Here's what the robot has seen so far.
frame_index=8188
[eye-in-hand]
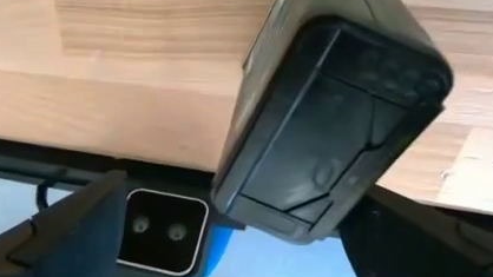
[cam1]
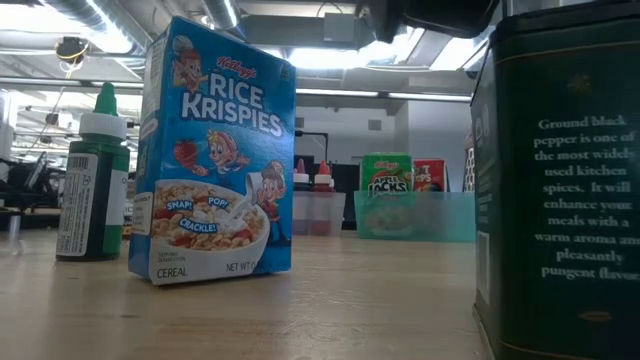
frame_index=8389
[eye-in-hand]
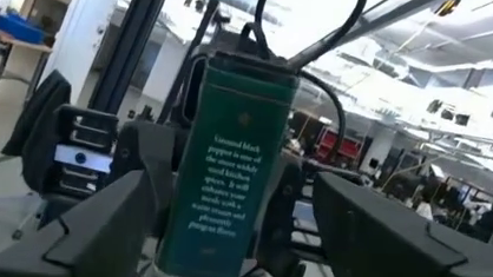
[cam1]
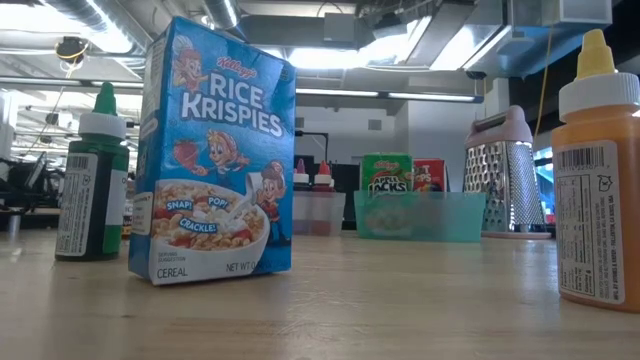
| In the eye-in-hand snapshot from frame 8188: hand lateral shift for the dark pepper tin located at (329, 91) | 15 mm to the right |
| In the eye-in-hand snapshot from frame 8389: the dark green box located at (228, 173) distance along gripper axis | 21 mm |
